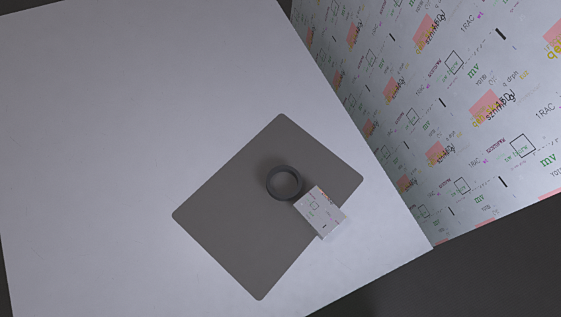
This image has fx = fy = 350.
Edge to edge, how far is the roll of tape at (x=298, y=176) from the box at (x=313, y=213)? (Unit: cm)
1.5

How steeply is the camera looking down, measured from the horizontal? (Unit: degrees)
65

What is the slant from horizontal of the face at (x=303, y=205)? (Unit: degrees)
0

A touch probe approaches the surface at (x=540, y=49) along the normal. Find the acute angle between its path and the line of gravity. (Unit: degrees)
90

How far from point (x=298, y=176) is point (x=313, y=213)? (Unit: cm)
11.0

